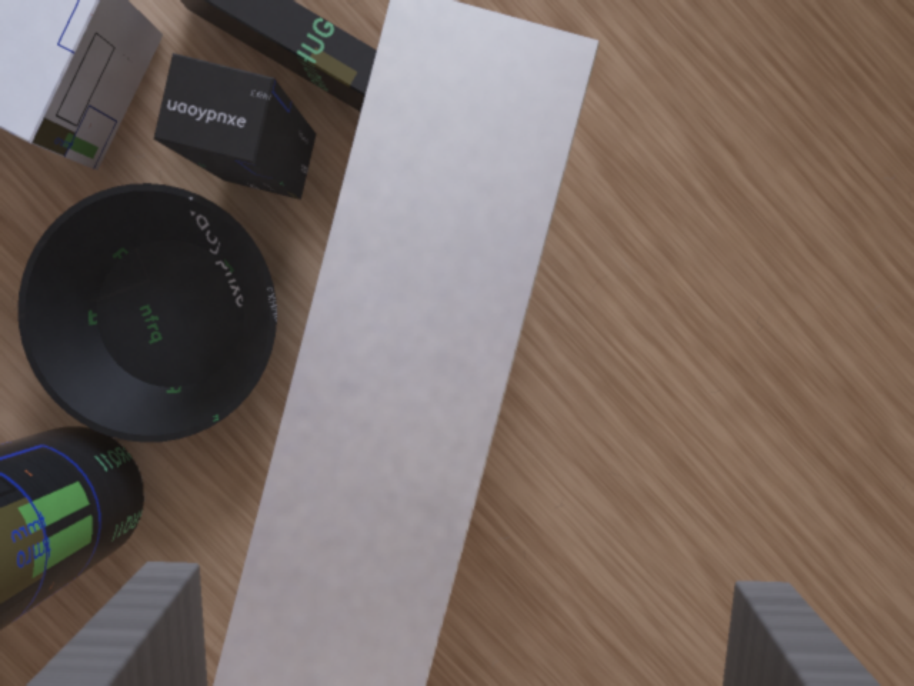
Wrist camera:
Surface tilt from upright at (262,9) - 90 deg
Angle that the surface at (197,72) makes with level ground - 0 deg
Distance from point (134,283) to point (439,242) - 0.211 m
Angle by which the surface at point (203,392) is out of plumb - 40 deg
